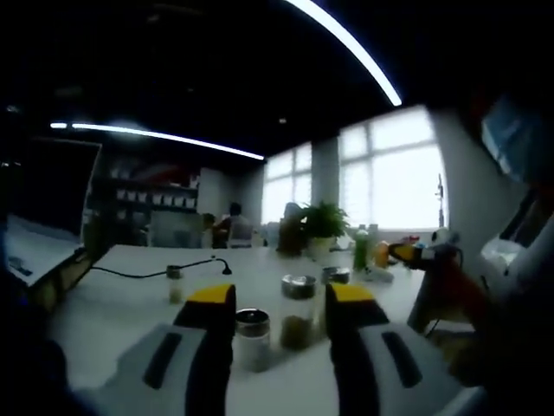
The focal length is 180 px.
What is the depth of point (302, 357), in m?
0.200
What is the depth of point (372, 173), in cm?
248.1
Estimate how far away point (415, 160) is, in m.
1.928
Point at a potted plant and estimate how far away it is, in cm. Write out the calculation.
Position in the image: (325, 224)
Endpoints: (305, 232), (348, 224)
Apparent size = √((348 − 305)² + (232 − 224)²) = 44 px
Real size ≈ 28.5 cm
Distance from the camera = focal length × real size ÷ apparent size = 180 × 28.5 ÷ 44 = 116.6 cm
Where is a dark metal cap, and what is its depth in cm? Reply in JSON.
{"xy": [295, 286], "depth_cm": 23.7}
